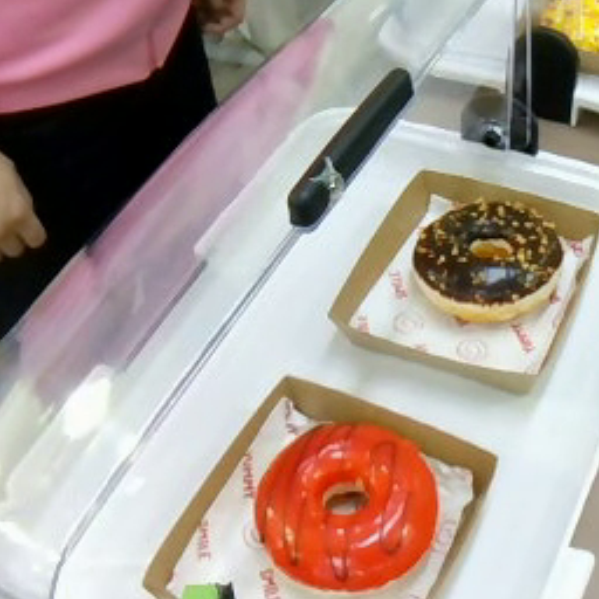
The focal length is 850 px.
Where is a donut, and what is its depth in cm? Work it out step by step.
Position in the image: (326, 544)
Edge pixels: (256, 507), (436, 507)
Size in the image = 436 - 256 = 180 px
Real size ≈ 9.0 cm
Distance from the camera = focal length × real size / size in the image = 850 × 9.0 / 180 = 42.5 cm
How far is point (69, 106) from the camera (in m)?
0.718
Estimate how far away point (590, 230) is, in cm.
55.6
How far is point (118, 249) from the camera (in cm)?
33.4
